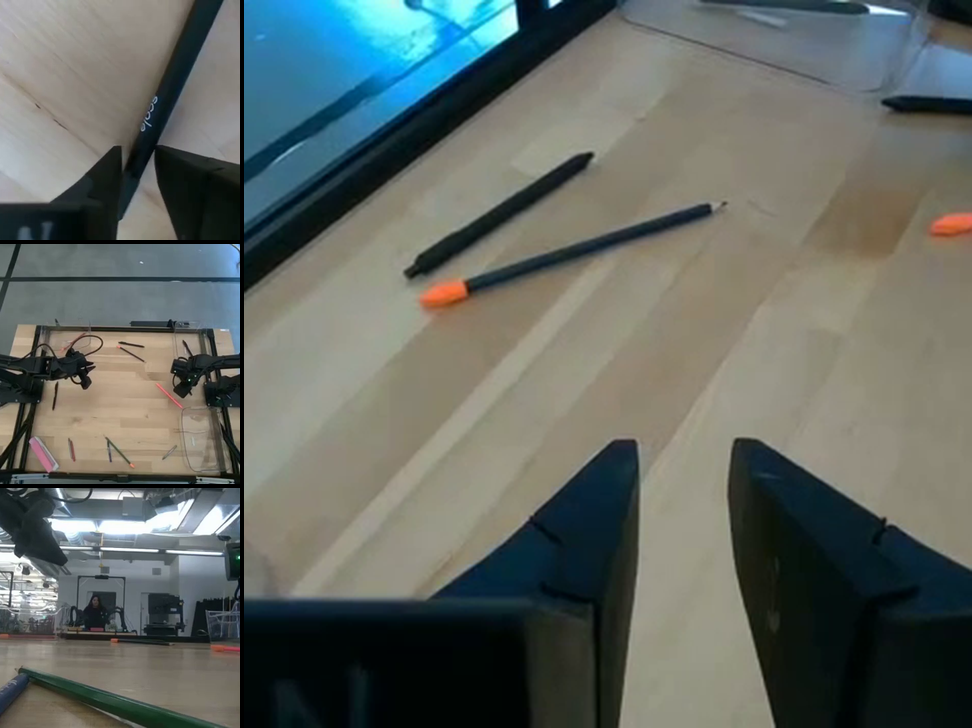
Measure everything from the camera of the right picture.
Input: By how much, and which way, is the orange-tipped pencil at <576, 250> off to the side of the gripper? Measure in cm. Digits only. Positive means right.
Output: -3.7
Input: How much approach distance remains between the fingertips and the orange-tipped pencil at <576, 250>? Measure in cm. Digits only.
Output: 27.8
